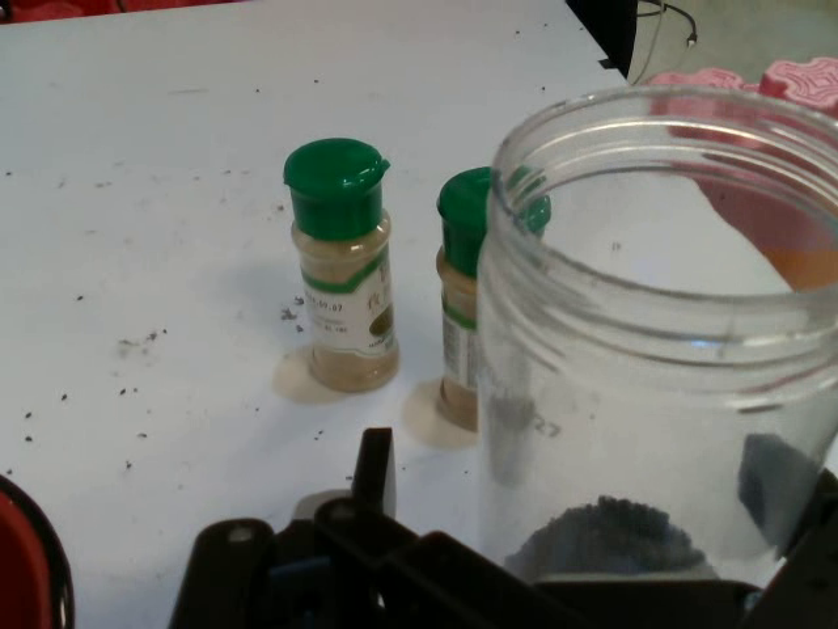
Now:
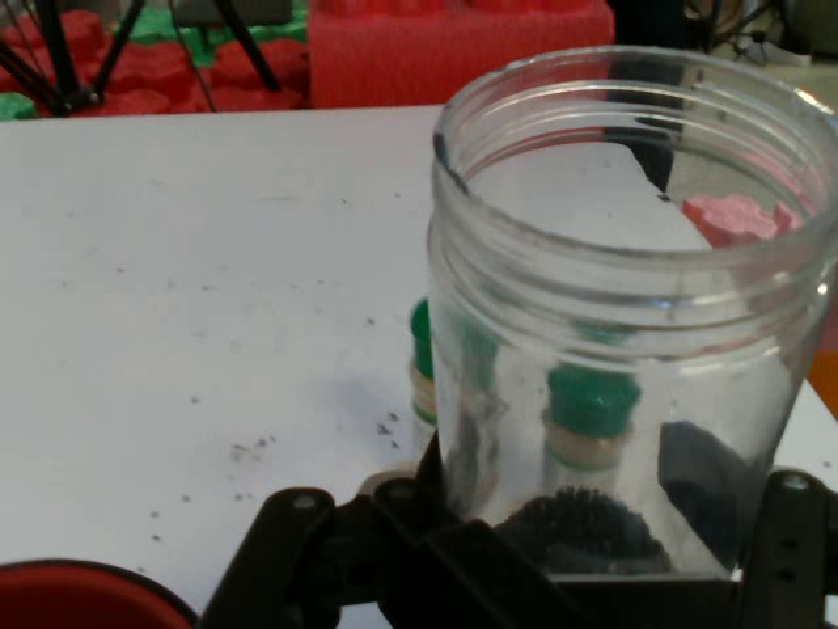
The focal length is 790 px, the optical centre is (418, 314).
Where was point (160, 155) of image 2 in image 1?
[58, 56]
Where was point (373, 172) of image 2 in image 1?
[291, 60]
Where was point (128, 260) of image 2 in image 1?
[16, 161]
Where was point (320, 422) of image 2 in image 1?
[218, 313]
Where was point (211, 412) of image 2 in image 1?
[98, 309]
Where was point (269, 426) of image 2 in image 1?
[161, 320]
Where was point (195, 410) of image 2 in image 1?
[80, 308]
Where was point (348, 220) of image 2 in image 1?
[261, 110]
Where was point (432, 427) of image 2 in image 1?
[324, 296]
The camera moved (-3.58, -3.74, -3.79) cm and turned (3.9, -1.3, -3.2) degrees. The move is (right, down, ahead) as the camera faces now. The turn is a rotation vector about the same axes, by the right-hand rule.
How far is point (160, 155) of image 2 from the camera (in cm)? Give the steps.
In image 1: (58, 56)
Lens distortion: small
With the camera's turn undone = (58, 56) rotated by (-3.9, 1.3, 3.2) degrees = (99, 98)
Parallax in x = 99 - 160 = -61 px
Pixels from centre = 99 - 418 = -319 px
Depth = (focal length * move right - pixels from centre * move ahead) / parallax = (790 * (-3.58) - (-319) * (-3.79)) / (-61) = (-2828.2 - 1209.01) / (-61) = -4037.21 / (-61) = 66.2 cm
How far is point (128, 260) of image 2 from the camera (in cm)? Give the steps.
In image 1: (16, 161)
Lens distortion: small
With the camera's turn undone = (16, 161) rotated by (-3.9, 1.3, 3.2) degrees = (50, 196)
Parallax in x = 50 - 128 = -78 px
Pixels from centre = 50 - 418 = -368 px
Depth = (focal length * move right - pixels from centre * move ahead) / parallax = (790 * (-3.58) - (-368) * (-3.79)) / (-78) = (-2828.2 - 1394.72) / (-78) = -4222.92 / (-78) = 54.1 cm
